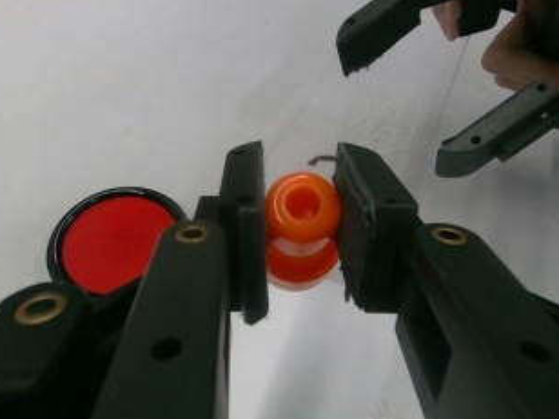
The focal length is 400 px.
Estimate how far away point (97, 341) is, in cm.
6.5
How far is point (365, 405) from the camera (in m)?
0.175
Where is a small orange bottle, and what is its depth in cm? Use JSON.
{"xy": [302, 204], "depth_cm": 10.7}
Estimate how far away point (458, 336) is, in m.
0.061
